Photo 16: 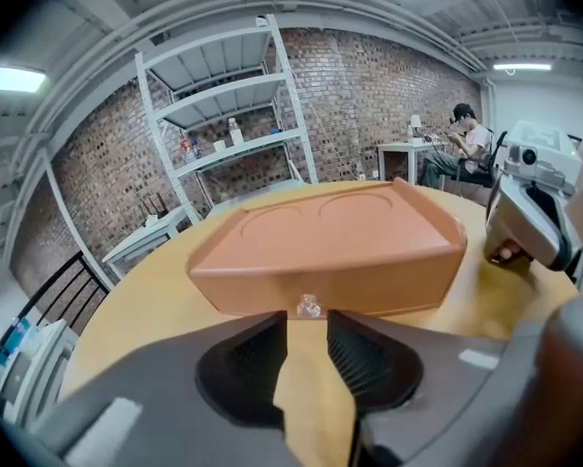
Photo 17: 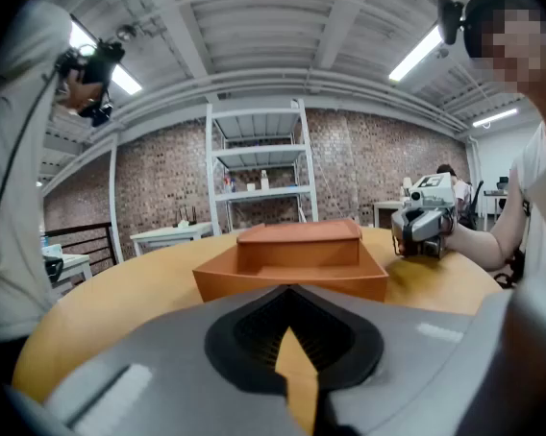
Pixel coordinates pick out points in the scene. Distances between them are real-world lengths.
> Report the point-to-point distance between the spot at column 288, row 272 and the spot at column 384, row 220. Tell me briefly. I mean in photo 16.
Best guess: 91 millimeters.
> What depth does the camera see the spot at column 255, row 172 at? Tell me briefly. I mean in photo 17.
Roughly 1947 millimeters from the viewpoint.
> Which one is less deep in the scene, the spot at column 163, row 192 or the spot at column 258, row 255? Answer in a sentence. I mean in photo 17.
The spot at column 258, row 255 is nearer.
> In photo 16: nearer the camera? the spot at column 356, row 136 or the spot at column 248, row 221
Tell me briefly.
Closer: the spot at column 248, row 221
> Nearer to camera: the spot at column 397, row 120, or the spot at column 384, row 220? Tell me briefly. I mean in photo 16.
Closer: the spot at column 384, row 220
